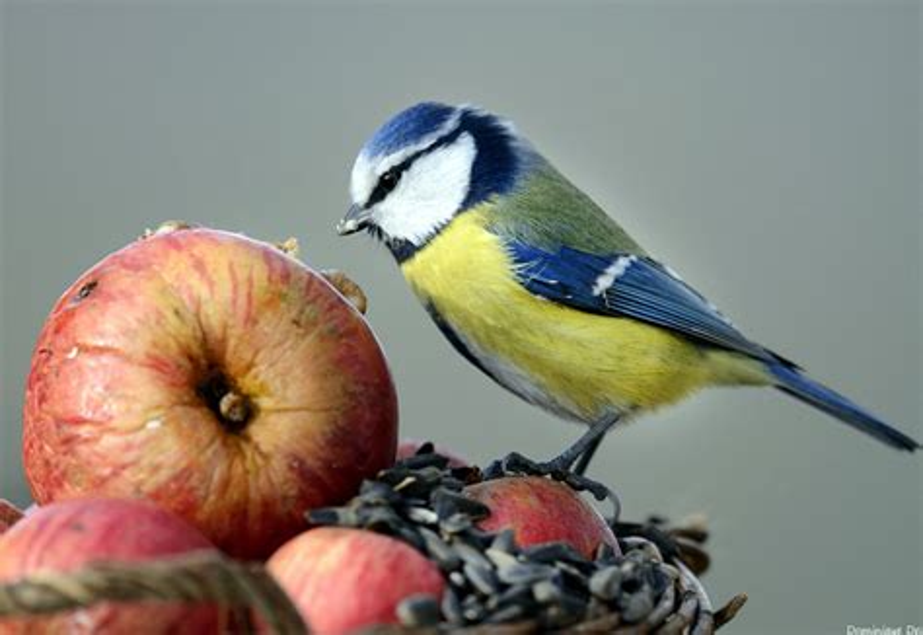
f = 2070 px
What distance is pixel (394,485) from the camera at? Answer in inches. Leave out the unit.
15.6
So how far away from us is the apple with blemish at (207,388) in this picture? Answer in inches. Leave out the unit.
15.2
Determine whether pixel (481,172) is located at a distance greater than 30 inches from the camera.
no
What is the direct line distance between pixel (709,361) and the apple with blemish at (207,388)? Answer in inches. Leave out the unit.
6.2
